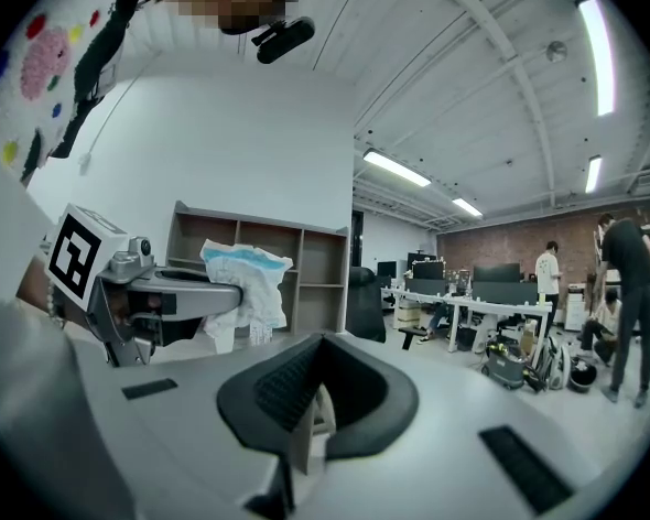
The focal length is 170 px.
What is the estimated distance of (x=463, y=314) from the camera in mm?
2172

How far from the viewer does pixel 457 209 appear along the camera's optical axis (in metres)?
3.651

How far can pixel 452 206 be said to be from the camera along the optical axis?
3.546 meters

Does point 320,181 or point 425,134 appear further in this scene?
point 425,134

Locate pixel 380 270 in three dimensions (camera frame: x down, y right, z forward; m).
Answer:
(0.246, 1.291, 3.760)

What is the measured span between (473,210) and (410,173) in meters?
2.213

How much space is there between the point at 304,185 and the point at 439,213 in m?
4.356

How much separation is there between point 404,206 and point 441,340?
10.885ft

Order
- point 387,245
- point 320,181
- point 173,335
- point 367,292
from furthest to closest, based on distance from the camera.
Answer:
point 387,245
point 367,292
point 320,181
point 173,335

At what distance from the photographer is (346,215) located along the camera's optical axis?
3.470 feet

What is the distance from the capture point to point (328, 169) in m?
1.028

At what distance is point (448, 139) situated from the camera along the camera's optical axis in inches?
65.09

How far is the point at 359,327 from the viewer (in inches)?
50.63

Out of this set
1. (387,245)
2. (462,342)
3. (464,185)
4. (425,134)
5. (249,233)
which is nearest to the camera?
(249,233)

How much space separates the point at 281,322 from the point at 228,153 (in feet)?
3.483

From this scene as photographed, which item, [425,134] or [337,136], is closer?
[337,136]

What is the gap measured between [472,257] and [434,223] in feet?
4.961

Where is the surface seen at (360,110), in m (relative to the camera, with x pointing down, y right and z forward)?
(-1.750, 0.432, 1.534)

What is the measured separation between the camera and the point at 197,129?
0.709 m

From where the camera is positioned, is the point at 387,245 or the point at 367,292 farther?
the point at 387,245

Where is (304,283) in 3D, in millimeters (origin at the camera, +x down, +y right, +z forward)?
(117, -100, 809)

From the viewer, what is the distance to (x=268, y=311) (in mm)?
169

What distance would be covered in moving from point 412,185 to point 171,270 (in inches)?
149.48
